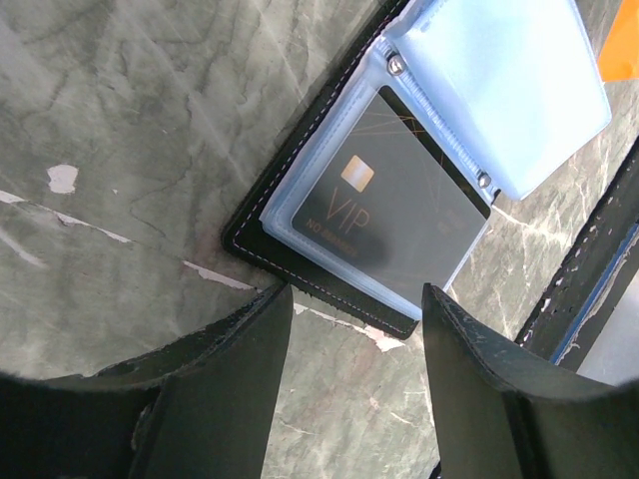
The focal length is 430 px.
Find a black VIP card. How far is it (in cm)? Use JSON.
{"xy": [392, 212], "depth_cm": 15.5}
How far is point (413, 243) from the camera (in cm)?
16.8
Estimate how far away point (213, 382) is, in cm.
7.9
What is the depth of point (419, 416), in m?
0.244
